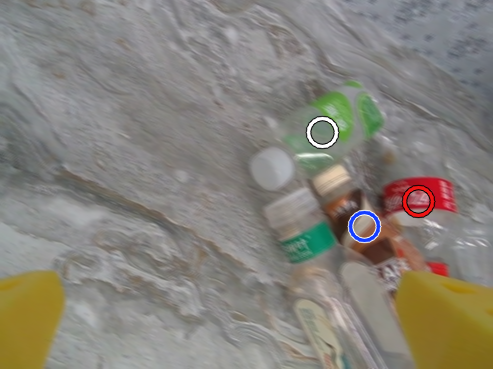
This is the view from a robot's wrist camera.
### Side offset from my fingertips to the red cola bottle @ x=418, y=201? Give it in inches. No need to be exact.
7 in right

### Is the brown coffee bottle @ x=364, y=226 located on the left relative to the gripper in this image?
no

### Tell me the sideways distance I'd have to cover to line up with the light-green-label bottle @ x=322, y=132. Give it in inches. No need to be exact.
3 in right

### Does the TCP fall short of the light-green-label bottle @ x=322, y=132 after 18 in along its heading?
no

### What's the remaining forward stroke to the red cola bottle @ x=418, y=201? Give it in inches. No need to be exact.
approx. 8 in

